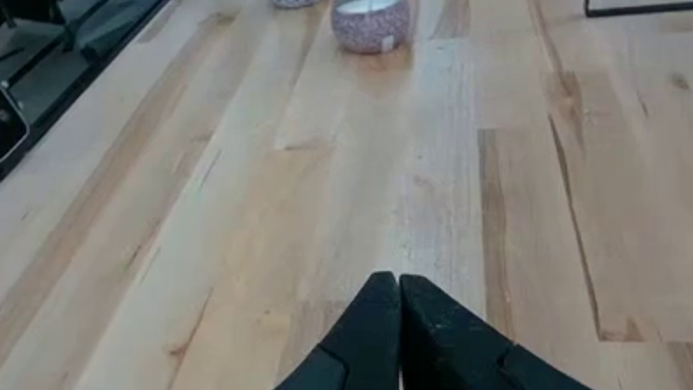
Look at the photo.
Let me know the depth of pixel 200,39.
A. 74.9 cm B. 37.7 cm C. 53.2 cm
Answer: C
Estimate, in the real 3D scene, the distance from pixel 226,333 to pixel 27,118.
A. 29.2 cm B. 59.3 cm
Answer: A
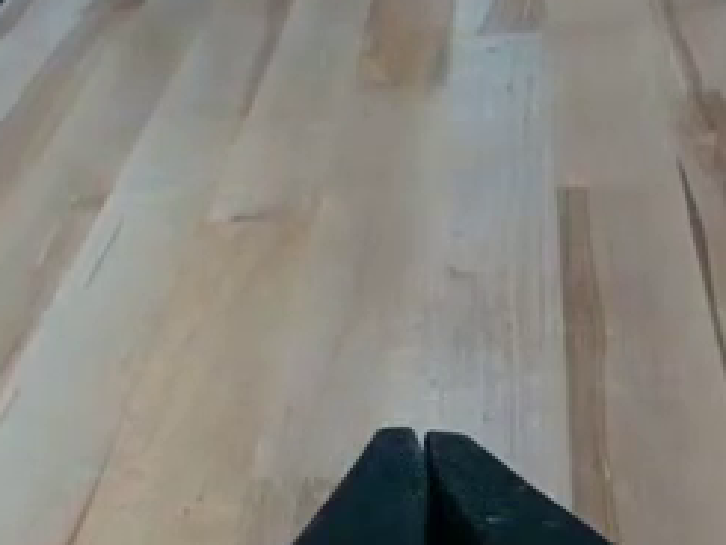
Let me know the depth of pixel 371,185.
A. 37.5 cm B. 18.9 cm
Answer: A
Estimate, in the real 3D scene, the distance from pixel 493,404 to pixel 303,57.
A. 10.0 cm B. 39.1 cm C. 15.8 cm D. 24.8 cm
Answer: D
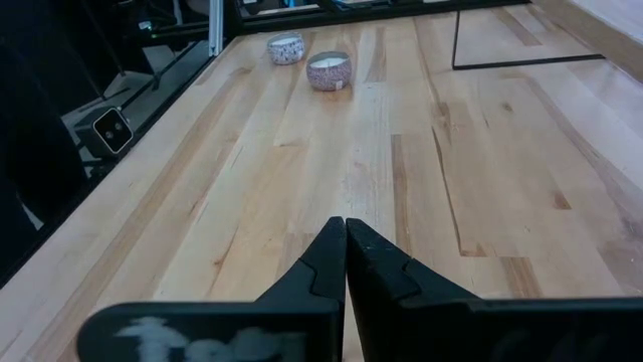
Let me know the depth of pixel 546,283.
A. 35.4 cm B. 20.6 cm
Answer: B
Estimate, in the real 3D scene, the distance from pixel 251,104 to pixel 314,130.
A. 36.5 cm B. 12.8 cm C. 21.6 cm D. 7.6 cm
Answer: B
